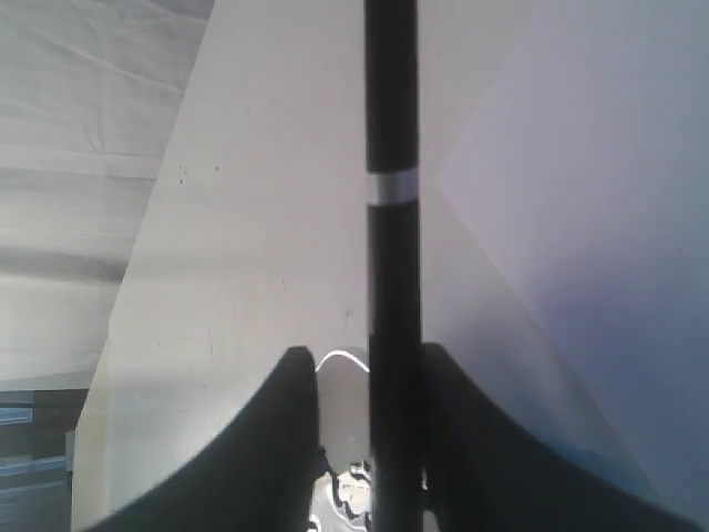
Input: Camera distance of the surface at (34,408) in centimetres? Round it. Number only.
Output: 246
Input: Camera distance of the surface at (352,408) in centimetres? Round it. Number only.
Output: 20
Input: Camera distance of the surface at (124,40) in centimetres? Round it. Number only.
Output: 61
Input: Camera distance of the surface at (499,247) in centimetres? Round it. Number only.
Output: 15
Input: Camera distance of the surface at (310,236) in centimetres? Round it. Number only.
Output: 27
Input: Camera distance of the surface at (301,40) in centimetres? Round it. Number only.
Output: 29
